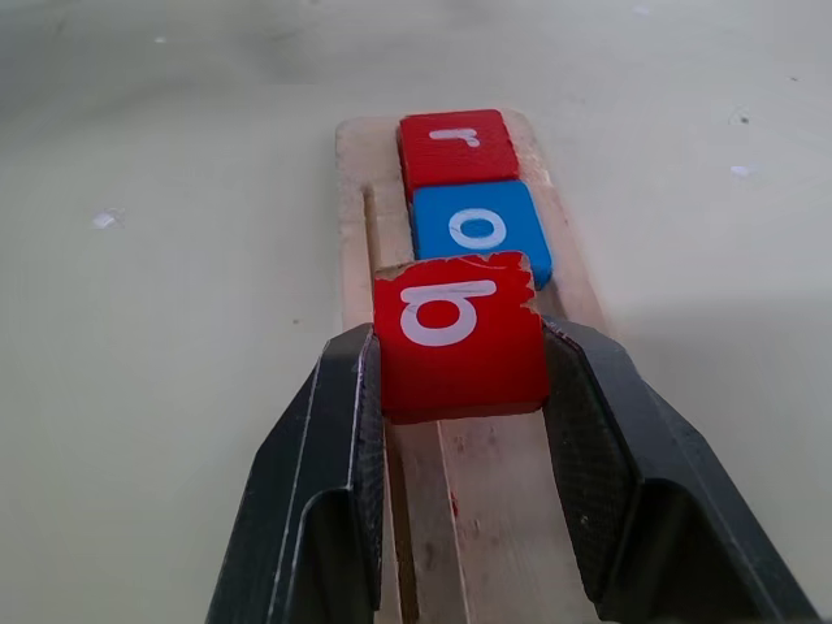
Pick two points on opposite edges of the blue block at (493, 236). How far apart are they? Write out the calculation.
Physical size ≈ 3.2 cm
Endpoints: (415, 243), (542, 233)
Size in pixels = √((542 - 415)² + (243 - 233)²) = 127 px
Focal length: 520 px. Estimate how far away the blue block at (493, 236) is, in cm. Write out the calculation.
Depth = focal length · physical size / size in pixels = 520 · 3.2 / 127 = 13.1 cm
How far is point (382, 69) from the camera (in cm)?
18.5
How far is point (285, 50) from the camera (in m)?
0.194
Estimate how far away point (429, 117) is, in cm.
15.3
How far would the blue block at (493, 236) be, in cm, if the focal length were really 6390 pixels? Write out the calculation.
Depth = focal length · physical size / size in pixels = 6390 · 3.2 / 127 = 161.0 cm
